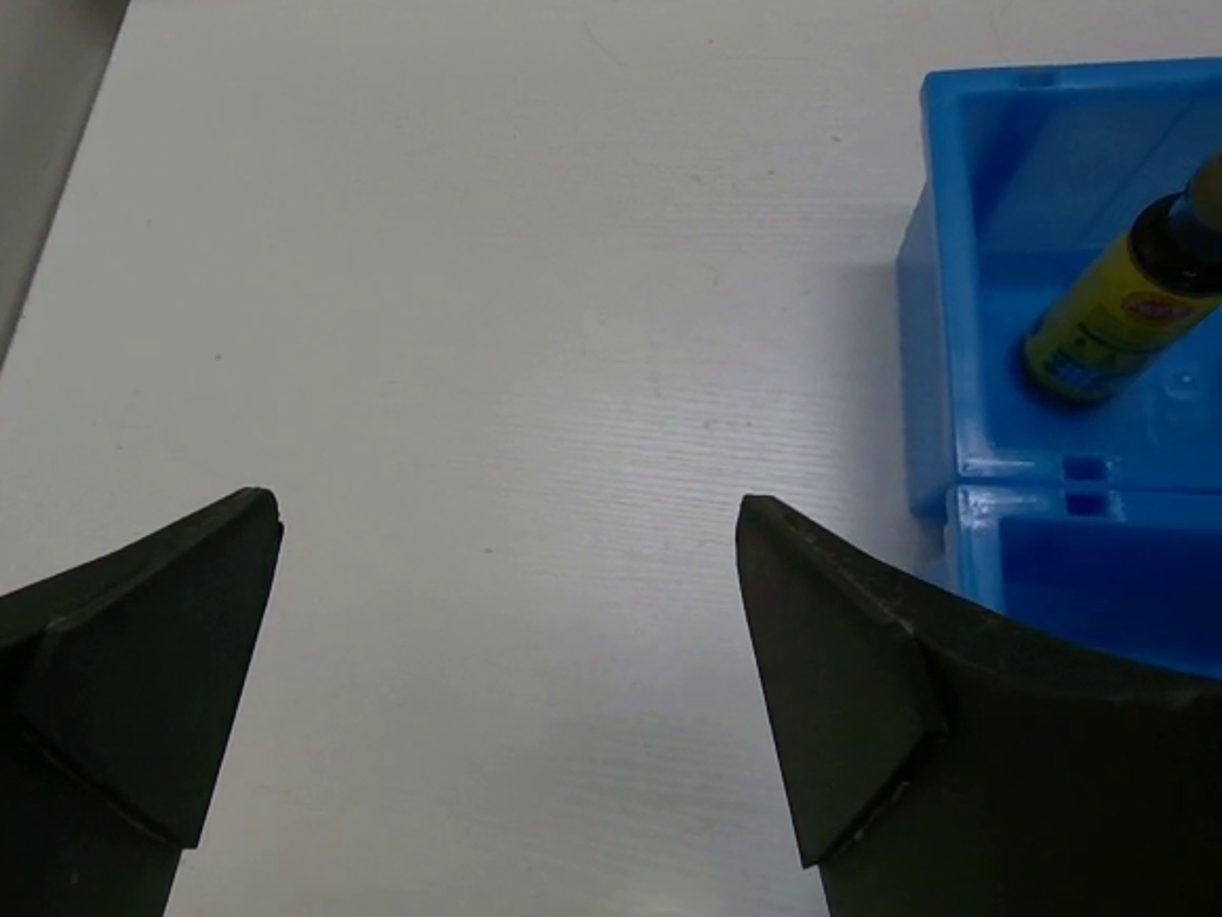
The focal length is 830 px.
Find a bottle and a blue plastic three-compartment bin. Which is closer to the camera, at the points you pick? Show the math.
Bottle: at (1149, 289), depth ≈ 27.1 cm
Blue plastic three-compartment bin: at (1083, 515), depth ≈ 24.2 cm
Depths: 24.2 < 27.1
Closer: blue plastic three-compartment bin
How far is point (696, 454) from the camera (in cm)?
38.3
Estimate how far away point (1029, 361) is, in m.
0.35
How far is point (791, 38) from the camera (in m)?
0.44
